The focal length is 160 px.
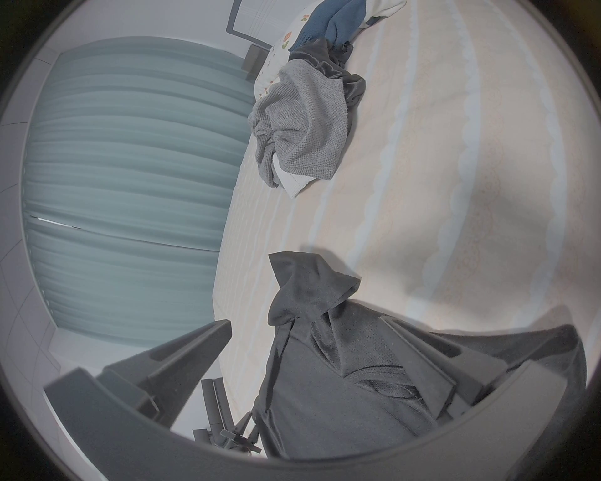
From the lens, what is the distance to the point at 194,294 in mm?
1491

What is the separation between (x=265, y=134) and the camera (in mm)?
243

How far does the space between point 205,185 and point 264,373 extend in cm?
133.5

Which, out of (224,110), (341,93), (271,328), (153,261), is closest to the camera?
(341,93)

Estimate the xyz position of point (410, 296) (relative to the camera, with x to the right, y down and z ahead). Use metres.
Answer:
(0.089, 0.045, 0.111)

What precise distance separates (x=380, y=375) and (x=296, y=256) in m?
0.150

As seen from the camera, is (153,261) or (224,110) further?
(153,261)

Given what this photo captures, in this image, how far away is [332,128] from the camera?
0.577 ft

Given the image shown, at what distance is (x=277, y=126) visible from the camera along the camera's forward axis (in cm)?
20.2

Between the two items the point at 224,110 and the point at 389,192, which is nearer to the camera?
the point at 389,192

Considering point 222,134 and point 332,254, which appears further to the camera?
point 222,134

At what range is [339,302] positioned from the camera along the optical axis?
5.85 inches

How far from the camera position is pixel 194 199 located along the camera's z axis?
116.3 centimetres

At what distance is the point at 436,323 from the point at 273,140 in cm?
33.5

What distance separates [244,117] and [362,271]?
1.468 m

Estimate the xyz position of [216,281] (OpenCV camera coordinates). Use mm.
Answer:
(-629, 309, 1112)

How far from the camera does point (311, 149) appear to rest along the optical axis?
0.187m

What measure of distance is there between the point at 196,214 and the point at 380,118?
1.446m

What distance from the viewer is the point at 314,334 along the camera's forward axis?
18.8 cm

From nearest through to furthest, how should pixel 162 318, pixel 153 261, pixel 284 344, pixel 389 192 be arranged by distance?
1. pixel 389 192
2. pixel 284 344
3. pixel 153 261
4. pixel 162 318

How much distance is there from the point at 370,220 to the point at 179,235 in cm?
154.1

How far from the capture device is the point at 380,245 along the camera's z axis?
0.142 meters

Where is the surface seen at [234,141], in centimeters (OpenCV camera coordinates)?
(-52.9, -79.6, 112.3)
